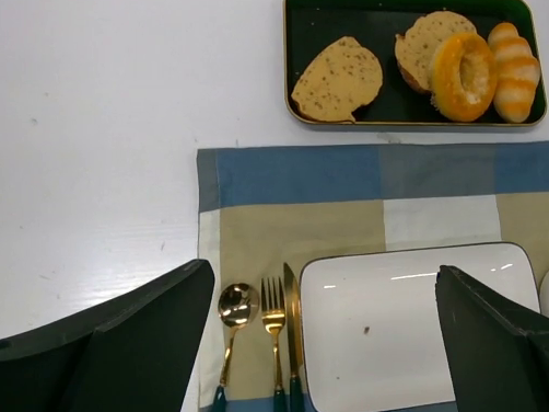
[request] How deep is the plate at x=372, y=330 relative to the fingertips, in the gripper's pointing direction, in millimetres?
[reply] 117
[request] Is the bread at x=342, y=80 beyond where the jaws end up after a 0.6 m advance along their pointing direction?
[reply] no
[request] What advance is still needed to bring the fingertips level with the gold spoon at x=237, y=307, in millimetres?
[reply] 123
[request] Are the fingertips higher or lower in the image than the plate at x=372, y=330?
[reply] higher
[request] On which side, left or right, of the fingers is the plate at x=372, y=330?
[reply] right
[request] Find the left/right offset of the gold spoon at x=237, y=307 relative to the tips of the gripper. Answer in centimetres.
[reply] left: 9.5
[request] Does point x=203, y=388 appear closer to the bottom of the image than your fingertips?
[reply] yes
